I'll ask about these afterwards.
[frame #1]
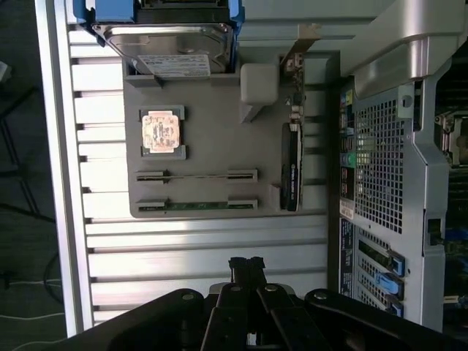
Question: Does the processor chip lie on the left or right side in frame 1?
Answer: left

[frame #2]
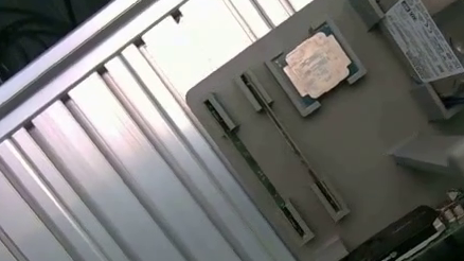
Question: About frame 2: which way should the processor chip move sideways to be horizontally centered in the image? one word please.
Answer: left

